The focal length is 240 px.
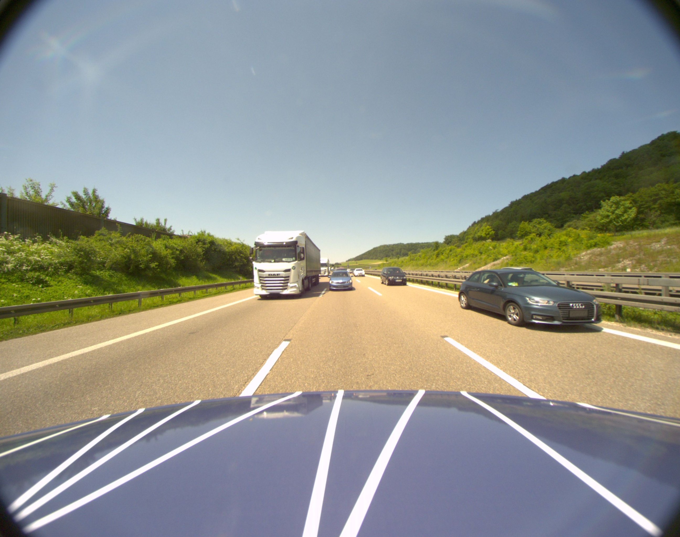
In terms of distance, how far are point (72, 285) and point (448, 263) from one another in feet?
244

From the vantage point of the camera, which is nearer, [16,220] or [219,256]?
[16,220]

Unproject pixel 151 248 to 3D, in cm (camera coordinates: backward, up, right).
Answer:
(-1562, 147, -1240)

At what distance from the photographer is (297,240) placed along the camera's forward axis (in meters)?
13.2

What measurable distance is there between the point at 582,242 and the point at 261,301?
4722 centimetres

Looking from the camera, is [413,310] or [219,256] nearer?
[413,310]

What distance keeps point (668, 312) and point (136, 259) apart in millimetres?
21789

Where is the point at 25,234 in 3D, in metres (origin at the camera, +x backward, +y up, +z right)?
(-12.57, 1.95, -16.63)

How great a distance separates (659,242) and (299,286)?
4170cm

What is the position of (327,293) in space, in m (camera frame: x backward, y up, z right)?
(-16.58, -1.52, -0.99)

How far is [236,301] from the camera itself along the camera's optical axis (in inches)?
529

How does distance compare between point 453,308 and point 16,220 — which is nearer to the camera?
point 453,308

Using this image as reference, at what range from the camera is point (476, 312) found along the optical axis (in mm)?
8389

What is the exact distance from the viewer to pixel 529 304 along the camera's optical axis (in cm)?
594

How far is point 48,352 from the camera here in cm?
531

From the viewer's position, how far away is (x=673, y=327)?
5.62m

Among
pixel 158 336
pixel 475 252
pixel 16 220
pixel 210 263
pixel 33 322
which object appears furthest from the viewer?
pixel 475 252

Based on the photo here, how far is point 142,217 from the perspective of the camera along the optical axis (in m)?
25.5

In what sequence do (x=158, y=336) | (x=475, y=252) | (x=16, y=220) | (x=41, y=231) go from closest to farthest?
1. (x=158, y=336)
2. (x=16, y=220)
3. (x=41, y=231)
4. (x=475, y=252)

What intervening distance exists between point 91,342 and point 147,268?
11354 mm

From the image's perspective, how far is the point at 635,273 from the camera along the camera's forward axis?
802 inches

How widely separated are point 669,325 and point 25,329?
17.0 m

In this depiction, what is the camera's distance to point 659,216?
212 ft
